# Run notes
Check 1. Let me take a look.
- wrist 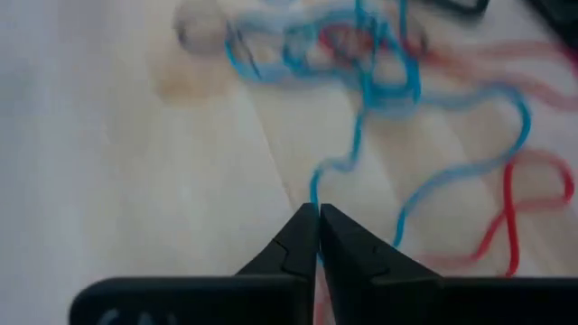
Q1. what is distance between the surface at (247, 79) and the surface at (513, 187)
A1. About 13.9 cm apart.

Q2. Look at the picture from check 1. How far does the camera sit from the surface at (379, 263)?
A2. 6.3 cm or so.

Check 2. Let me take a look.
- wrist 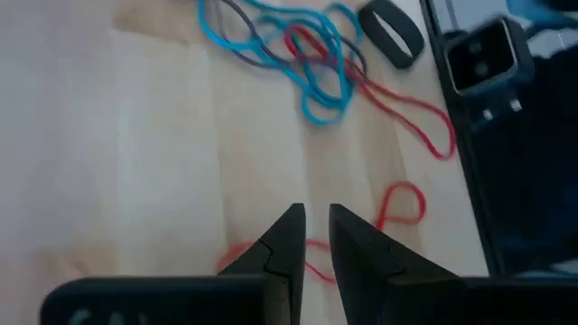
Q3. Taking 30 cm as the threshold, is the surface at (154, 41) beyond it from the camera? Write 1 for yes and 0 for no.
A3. 0

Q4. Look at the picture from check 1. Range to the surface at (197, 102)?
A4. Around 13.9 cm.

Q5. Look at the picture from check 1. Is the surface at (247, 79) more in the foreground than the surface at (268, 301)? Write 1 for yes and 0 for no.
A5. 0

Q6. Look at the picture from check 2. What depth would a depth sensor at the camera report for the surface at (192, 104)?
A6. It's 14.0 cm away.

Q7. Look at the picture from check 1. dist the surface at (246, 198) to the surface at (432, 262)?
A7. That's roughly 8.3 cm.

